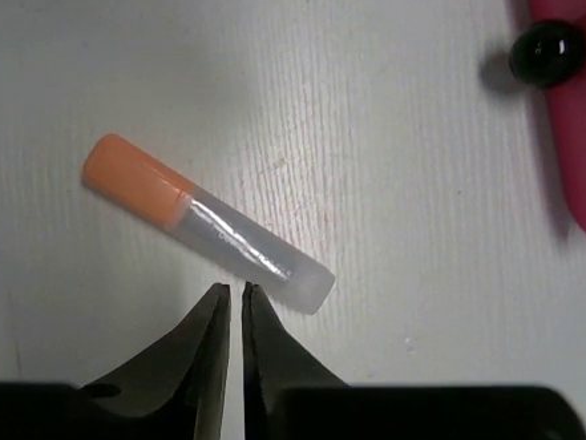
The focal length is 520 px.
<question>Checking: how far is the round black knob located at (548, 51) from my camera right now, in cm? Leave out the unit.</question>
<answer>23.5</answer>
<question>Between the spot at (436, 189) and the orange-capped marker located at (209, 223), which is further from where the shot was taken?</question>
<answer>spot at (436, 189)</answer>
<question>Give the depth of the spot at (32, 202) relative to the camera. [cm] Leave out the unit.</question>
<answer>21.7</answer>
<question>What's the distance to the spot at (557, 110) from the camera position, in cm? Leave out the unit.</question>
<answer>26.2</answer>
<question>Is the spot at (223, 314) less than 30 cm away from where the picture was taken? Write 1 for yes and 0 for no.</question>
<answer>1</answer>
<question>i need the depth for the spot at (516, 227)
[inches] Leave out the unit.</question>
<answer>10.4</answer>
